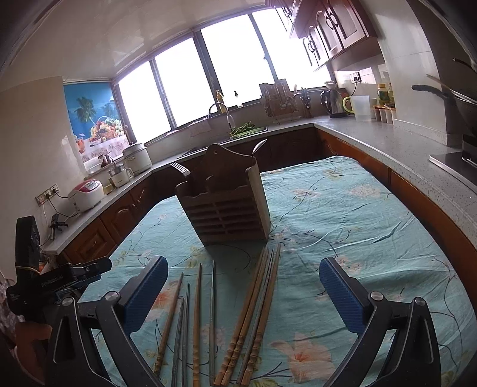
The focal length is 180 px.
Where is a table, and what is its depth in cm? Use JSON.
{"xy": [372, 208], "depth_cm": 27.8}
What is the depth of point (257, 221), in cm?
29.3
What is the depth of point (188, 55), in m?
1.413
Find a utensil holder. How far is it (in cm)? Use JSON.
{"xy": [226, 208], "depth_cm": 29.4}
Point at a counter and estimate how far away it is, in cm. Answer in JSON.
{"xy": [387, 143], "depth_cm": 40.4}
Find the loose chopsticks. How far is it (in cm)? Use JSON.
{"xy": [249, 312], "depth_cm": 19.8}
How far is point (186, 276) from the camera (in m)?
0.289
